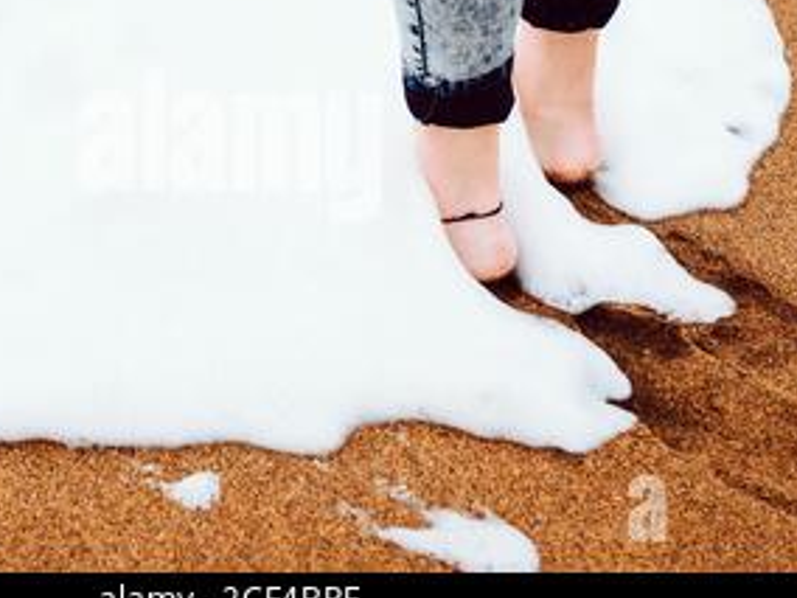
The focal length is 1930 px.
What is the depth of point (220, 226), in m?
2.422
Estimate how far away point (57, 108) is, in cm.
260.7
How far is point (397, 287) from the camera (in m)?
2.341
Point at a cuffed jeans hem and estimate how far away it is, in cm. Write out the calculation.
Position in the image: (464, 99)
Opposite edges: (408, 105), (514, 94)
Size in pixels = √((514 − 408)² + (105 − 94)²) = 107 px
True size ≈ 12.5 cm
Depth = focal length × true size ÷ size in pixels = 1930 × 12.5 ÷ 107 = 225.5 cm
